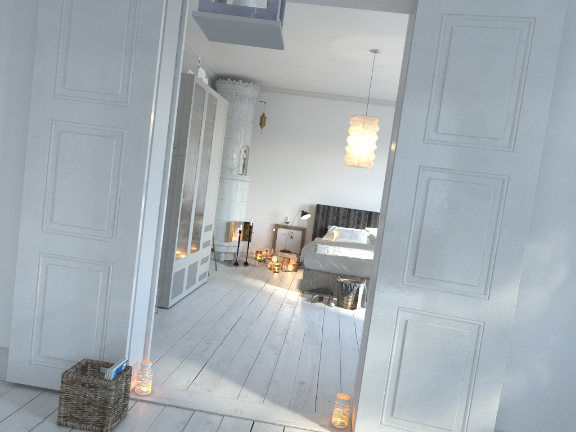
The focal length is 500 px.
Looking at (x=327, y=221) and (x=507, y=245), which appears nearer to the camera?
(x=507, y=245)

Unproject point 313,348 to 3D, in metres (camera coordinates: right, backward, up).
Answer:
(0.21, -4.11, -1.01)

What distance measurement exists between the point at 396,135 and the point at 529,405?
157 centimetres

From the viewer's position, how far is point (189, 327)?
4223 mm

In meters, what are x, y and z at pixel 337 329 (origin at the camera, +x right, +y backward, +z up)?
(0.47, -4.77, -1.00)

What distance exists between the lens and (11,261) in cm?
281

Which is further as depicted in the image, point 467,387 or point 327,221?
point 327,221

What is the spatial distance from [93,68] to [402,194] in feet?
5.66

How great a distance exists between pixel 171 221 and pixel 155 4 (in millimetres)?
2369

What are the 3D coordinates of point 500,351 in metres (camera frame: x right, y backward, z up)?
(1.03, -2.42, -0.62)

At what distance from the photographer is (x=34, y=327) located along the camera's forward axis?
2740mm

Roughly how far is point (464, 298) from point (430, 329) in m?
0.23

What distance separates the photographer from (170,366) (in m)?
3.35

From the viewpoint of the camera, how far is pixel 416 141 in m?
2.47

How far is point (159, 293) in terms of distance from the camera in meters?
4.50

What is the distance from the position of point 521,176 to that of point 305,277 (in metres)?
3.93

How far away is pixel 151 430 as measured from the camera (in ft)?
8.21

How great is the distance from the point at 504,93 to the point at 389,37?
2.68 metres

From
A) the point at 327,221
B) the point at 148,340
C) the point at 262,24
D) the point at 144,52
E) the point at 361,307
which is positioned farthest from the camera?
the point at 327,221

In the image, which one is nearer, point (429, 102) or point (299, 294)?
point (429, 102)

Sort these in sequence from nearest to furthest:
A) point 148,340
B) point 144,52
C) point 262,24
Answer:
1. point 262,24
2. point 144,52
3. point 148,340

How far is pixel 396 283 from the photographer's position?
2.53 metres

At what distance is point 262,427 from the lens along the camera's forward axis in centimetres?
269
